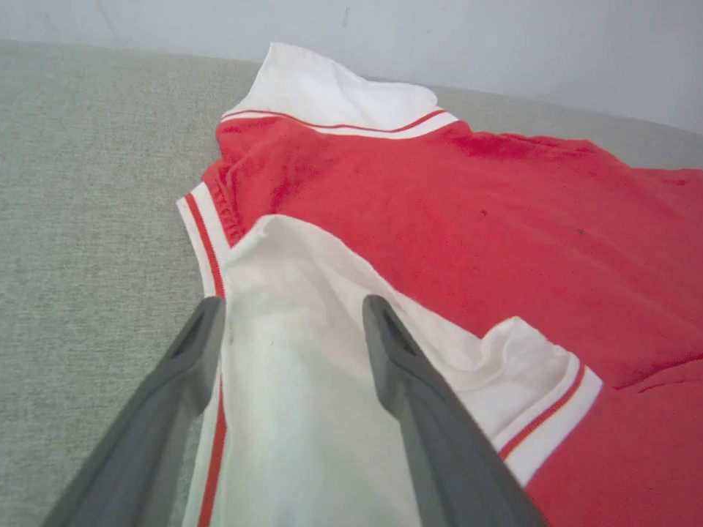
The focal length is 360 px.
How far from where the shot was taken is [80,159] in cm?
17.1

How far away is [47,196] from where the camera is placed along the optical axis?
15.2 centimetres

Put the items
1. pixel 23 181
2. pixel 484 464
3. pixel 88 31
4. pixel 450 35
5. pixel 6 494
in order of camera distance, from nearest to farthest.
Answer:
pixel 484 464
pixel 6 494
pixel 23 181
pixel 88 31
pixel 450 35

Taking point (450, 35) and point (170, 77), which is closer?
point (170, 77)

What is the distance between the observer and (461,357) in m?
0.16

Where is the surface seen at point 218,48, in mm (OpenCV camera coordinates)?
(-161, -262, 425)

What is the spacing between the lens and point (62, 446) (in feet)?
0.33

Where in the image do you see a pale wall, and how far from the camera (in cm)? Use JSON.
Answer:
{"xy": [500, 45], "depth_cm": 50.3}

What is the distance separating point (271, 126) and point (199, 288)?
4.36 inches

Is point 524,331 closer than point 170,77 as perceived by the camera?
Yes

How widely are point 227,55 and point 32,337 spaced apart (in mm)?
427

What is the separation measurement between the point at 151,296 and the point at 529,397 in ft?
0.51

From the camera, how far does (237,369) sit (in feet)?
0.41

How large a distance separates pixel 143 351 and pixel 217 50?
429mm

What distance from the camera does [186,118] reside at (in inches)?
8.40

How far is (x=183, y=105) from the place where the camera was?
8.72 inches

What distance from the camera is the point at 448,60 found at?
19.89 inches

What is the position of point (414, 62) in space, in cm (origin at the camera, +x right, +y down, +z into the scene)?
(8.3, -26.8, 49.7)
